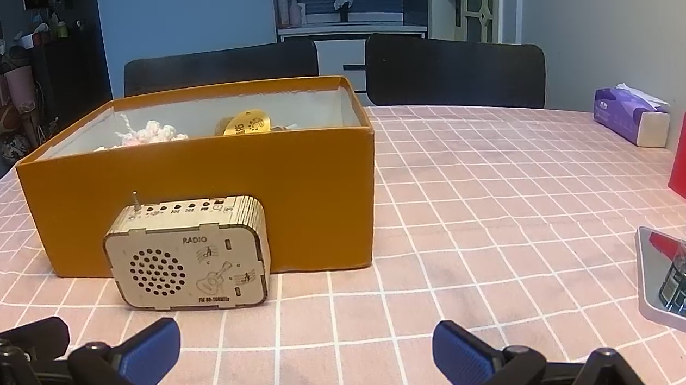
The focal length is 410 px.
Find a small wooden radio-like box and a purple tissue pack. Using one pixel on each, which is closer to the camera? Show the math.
Small wooden radio-like box: pixel (192, 253), depth ~ 26.5 cm
Purple tissue pack: pixel (638, 116), depth ~ 53.7 cm
Comparison: 26.5 < 53.7
Answer: small wooden radio-like box
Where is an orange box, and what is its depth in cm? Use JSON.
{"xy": [309, 175], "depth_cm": 28.2}
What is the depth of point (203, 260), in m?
0.268
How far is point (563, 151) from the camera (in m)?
0.530
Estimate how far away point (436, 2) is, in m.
1.754
